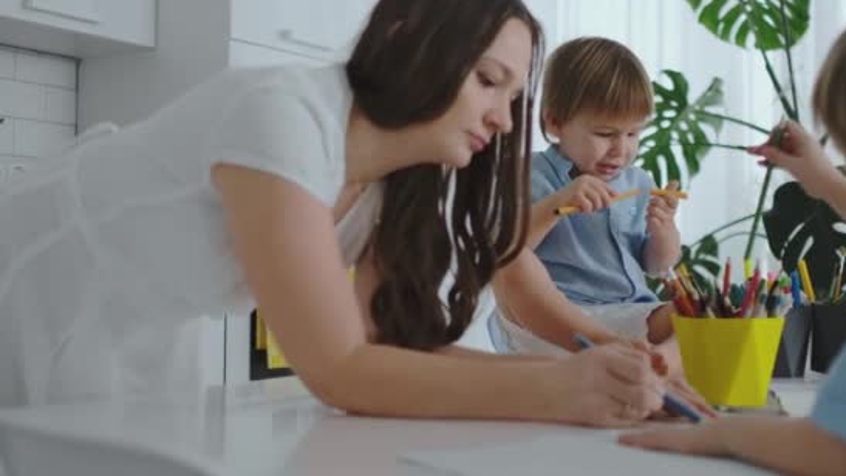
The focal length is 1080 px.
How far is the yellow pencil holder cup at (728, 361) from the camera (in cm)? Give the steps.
Edge pixels: (673, 324), (783, 324)
Real size parallel to the image plane ≈ 10.8 cm
Size in the image = 783 - 673 = 110 px
Distance = focal length × real size / size in the image = 1080 × 10.8 / 110 = 106.0 cm
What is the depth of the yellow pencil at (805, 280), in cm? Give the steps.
Edge pixels: (800, 259), (811, 303)
Real size parallel to the image plane ≈ 6.2 cm
Size in the image = √((811 - 800)² + (303 - 259)²) = 45 px
Distance = focal length × real size / size in the image = 1080 × 6.2 / 45 = 148.8 cm
